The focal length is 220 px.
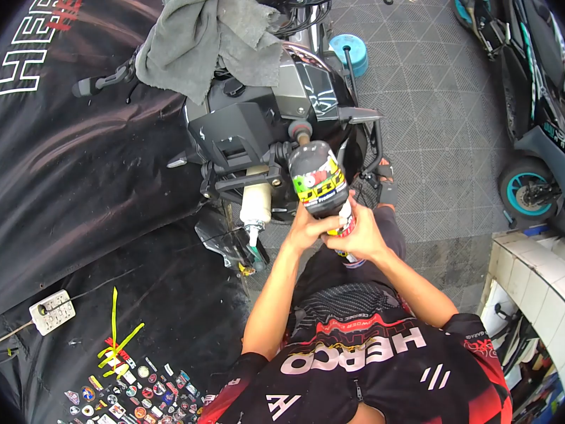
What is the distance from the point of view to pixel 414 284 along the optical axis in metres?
0.327

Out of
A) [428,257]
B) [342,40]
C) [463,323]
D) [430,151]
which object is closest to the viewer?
[463,323]

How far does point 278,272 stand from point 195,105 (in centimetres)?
40.9

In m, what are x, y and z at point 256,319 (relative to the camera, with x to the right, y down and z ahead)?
(-0.051, 0.207, 0.383)

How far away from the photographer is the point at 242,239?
158.5cm

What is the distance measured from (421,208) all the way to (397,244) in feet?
2.734

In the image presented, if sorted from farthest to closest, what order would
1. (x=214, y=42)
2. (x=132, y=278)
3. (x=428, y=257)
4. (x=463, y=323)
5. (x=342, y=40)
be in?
(x=428, y=257) > (x=342, y=40) > (x=132, y=278) > (x=214, y=42) > (x=463, y=323)

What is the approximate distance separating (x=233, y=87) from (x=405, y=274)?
0.496 m

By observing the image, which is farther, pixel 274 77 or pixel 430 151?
pixel 430 151

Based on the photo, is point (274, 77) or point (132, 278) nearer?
point (274, 77)

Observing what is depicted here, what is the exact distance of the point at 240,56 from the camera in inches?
13.74

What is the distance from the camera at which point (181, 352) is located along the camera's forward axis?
1.043 metres

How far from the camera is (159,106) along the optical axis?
97.8 centimetres

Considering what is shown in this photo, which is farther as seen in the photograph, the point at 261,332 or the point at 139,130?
the point at 139,130

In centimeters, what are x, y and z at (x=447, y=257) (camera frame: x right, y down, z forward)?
(115.0, 31.6, 117.1)

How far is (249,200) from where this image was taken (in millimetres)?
430

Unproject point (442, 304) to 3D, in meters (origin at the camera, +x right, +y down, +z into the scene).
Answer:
(0.307, 0.177, 0.305)

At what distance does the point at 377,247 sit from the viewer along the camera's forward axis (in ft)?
1.186

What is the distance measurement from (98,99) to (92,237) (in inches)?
26.03

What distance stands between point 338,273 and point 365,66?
4.181 feet

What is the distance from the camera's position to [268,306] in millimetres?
385

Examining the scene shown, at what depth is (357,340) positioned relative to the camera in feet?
0.969

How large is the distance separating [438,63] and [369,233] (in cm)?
152.3
